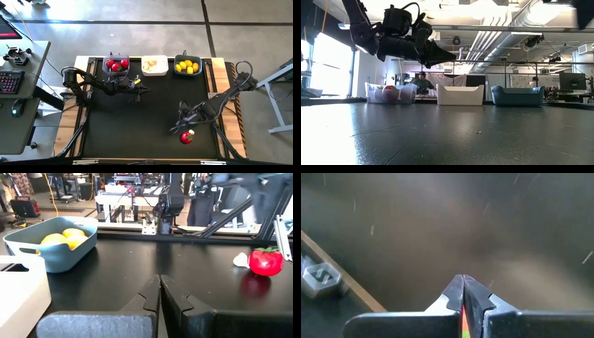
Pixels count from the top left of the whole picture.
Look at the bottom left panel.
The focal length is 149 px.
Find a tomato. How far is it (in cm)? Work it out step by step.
Pixel: (265, 261)
Opposite edges: (264, 275), (267, 252)
Size in pixels = sqrt((267 - 264)**2 + (275 - 252)**2) = 23 px
Real size ~ 5.6 cm
Depth = focal length * real size / size in pixels = 149 * 5.6 / 23 = 36.3 cm
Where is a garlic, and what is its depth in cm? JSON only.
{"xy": [241, 259], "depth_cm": 39.1}
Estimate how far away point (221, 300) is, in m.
0.29
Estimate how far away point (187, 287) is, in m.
0.32
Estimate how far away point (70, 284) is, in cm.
31.1
